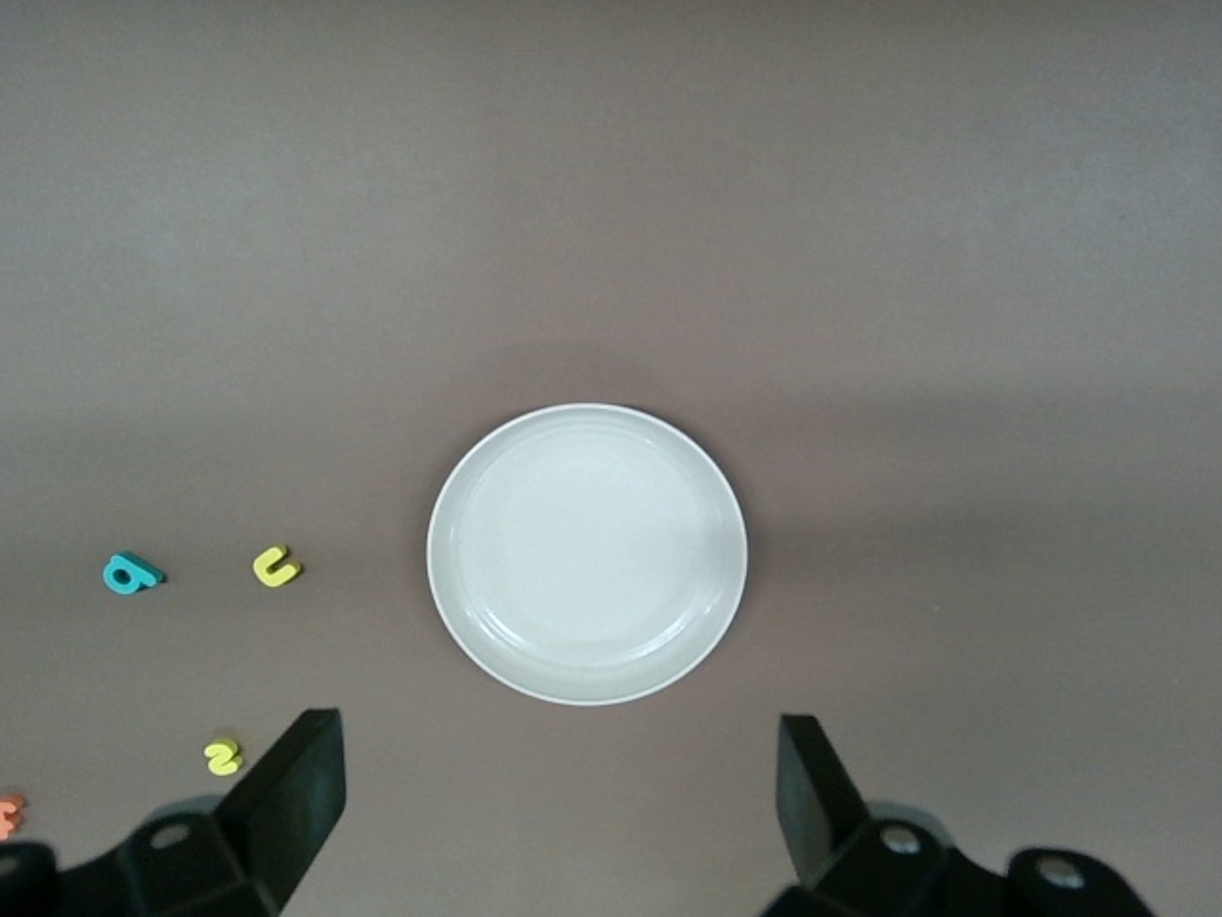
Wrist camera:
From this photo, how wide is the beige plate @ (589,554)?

I'd estimate 19.9 centimetres.

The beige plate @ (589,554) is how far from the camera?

It's about 47.9 centimetres away.

